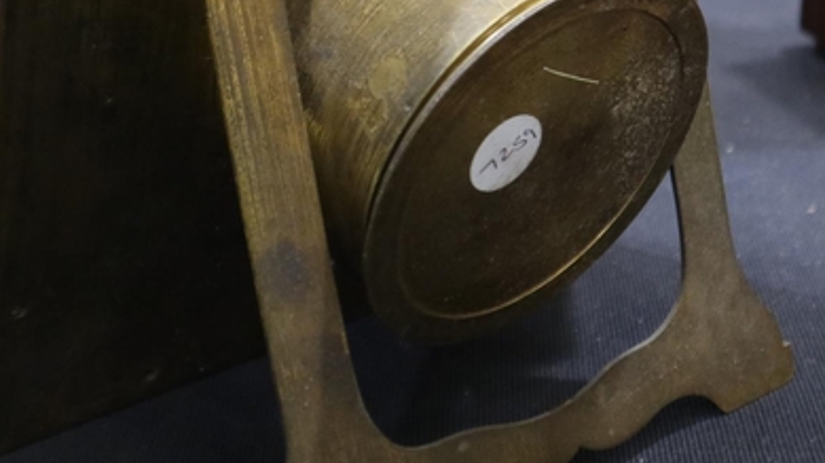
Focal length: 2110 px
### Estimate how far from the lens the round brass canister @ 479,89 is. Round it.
34 cm

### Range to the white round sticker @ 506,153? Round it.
35 cm

